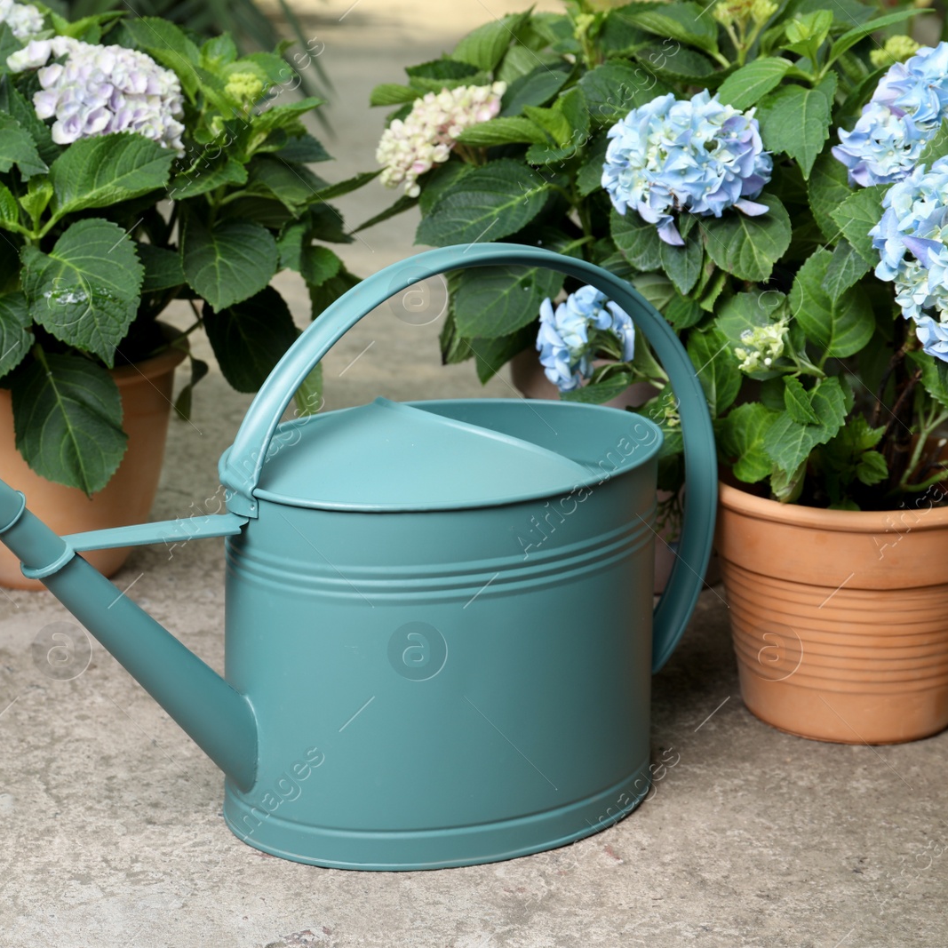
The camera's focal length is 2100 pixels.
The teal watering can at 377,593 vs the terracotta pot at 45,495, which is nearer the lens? The teal watering can
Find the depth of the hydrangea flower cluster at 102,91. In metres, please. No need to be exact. 1.27 metres
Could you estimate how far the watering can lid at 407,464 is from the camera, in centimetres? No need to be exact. 103 centimetres
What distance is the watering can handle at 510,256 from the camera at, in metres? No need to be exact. 1.03 metres
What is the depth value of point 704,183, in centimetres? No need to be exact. 113 centimetres
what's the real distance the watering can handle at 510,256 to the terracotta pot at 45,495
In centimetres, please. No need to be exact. 44 centimetres
